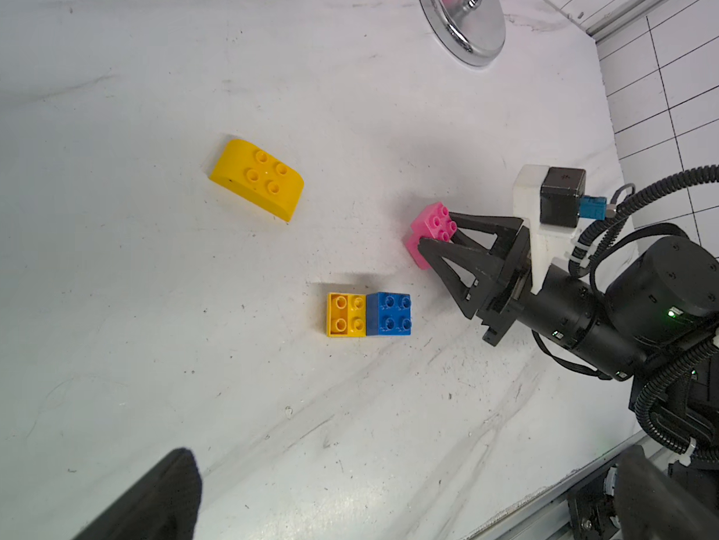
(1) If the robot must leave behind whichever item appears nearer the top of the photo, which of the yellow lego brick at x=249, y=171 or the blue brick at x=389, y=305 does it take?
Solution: the blue brick
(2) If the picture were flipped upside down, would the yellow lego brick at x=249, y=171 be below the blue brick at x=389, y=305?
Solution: yes
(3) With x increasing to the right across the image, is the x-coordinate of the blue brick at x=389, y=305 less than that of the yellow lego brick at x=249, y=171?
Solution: no
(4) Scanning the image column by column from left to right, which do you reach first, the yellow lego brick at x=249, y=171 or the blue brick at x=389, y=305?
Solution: the yellow lego brick
